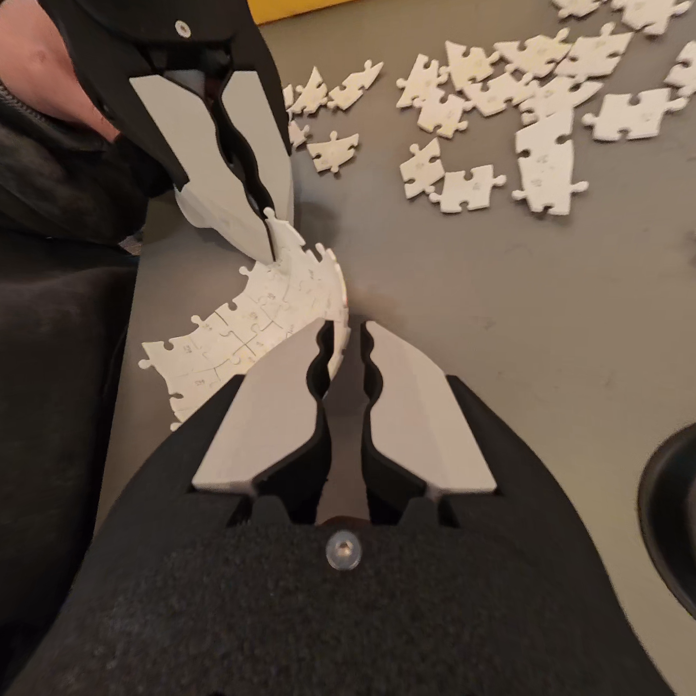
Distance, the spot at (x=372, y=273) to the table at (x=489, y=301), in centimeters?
They're about 7.1 centimeters apart.
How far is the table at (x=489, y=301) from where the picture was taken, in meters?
The camera is 0.160 meters from the table at (x=489, y=301).
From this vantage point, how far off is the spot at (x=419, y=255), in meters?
Close to 0.179 meters.
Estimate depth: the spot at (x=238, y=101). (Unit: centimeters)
14.8 centimeters, roughly.
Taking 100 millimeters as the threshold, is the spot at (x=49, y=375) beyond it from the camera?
Yes.
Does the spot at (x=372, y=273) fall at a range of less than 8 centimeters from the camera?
No.
